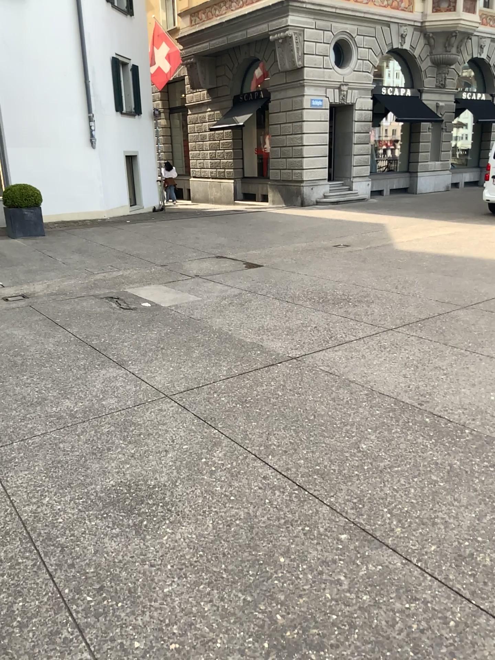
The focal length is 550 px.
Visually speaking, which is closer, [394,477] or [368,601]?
[368,601]

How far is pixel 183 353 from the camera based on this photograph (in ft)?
14.2

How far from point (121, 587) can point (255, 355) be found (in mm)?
2409

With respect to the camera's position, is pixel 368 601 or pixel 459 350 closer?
pixel 368 601

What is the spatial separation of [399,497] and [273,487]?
0.57 meters

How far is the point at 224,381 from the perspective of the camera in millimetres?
3777

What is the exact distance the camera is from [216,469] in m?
2.72

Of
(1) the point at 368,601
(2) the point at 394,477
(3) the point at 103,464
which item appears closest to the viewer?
(1) the point at 368,601

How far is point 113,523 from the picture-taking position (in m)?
2.33

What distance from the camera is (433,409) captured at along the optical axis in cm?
325

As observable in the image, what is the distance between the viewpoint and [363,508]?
93.8 inches

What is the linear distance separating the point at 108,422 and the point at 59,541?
1045mm

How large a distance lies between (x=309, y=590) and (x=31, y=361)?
3073mm

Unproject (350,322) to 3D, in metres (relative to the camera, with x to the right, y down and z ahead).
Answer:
(0.93, 0.00, 4.92)

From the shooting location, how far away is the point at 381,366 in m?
3.94

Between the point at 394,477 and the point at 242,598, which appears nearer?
the point at 242,598

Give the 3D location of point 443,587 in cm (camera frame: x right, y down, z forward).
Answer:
(69, 93, 193)

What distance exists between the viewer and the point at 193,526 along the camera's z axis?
2299 mm

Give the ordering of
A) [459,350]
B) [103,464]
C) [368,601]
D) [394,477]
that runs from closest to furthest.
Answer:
1. [368,601]
2. [394,477]
3. [103,464]
4. [459,350]

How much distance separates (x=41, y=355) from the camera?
4367 mm

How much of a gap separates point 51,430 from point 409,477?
1.98 metres

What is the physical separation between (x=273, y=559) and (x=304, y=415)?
1.25m

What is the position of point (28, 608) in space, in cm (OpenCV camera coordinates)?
(-76, 99, 190)
